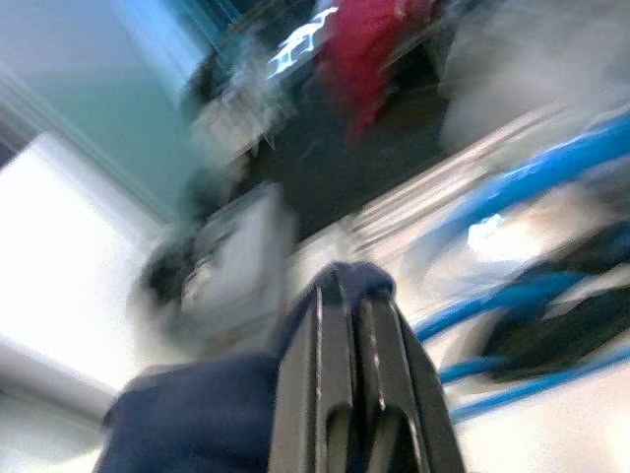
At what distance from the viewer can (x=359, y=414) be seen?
0.068 meters

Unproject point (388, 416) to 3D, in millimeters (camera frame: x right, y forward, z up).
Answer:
(12, 66, -30)

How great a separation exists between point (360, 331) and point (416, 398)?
1.7cm

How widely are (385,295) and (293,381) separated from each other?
0.095 ft

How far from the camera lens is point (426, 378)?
72mm

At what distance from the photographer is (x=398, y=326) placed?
3.18 inches

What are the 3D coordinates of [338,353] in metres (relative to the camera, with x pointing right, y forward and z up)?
(0.004, 0.074, -0.022)

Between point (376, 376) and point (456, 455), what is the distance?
0.017 meters

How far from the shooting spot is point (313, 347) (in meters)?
0.075

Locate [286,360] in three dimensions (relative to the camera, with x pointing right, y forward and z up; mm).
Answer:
(-6, 75, -23)

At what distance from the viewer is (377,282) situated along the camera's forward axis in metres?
0.091

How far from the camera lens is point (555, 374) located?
0.137 m

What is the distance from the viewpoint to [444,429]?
65 mm

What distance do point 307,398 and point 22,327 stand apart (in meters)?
1.221

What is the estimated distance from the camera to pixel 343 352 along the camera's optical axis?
0.075 metres

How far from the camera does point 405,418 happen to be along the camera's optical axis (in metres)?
0.065
